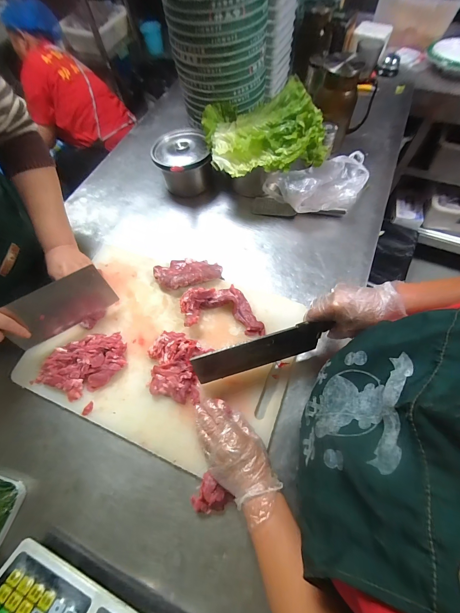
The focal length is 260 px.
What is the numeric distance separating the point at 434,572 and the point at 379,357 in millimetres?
153

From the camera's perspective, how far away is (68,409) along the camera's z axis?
0.46 meters

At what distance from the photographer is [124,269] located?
1.887ft

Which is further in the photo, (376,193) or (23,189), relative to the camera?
(376,193)

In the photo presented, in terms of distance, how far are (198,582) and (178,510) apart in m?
0.09

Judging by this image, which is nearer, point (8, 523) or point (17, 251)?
point (8, 523)

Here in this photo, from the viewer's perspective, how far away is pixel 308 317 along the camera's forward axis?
39.2 centimetres

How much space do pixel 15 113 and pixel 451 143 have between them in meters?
1.57

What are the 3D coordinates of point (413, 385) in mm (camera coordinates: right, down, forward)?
(148, 64, 210)

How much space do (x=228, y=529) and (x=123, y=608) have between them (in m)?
0.15

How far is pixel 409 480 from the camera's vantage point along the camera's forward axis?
0.18 meters

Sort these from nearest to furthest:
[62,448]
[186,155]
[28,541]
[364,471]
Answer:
[364,471]
[28,541]
[62,448]
[186,155]

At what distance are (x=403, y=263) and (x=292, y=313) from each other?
42.85 inches

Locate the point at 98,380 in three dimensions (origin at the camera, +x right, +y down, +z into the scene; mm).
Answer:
(-232, 132, 460)

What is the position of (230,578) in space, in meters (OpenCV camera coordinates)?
(0.000, 0.377, 0.355)

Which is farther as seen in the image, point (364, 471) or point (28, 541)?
point (28, 541)

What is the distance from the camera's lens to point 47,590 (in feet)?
1.07

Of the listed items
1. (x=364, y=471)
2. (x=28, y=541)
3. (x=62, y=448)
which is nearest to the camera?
(x=364, y=471)

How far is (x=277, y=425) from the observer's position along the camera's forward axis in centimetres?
42.8

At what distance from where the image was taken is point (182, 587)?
35.1cm

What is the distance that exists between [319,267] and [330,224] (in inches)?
5.53

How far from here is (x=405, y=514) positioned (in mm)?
163

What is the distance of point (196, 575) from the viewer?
0.35 meters
